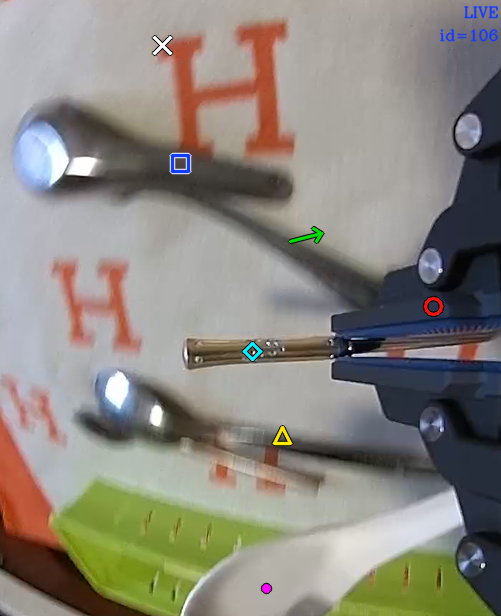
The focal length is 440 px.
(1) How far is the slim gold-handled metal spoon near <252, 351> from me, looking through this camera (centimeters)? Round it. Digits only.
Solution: 12
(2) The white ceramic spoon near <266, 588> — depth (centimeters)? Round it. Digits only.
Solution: 11
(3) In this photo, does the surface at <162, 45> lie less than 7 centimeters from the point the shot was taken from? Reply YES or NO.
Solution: NO
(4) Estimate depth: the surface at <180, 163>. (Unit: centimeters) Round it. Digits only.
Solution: 14
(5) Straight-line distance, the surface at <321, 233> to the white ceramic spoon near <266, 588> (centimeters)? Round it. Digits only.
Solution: 12
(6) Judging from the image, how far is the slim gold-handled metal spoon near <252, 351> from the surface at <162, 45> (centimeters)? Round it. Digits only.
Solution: 11
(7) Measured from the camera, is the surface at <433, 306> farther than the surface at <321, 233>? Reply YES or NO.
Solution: NO
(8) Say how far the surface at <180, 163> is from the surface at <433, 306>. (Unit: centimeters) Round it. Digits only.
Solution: 10
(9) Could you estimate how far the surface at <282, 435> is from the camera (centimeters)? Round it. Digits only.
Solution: 21
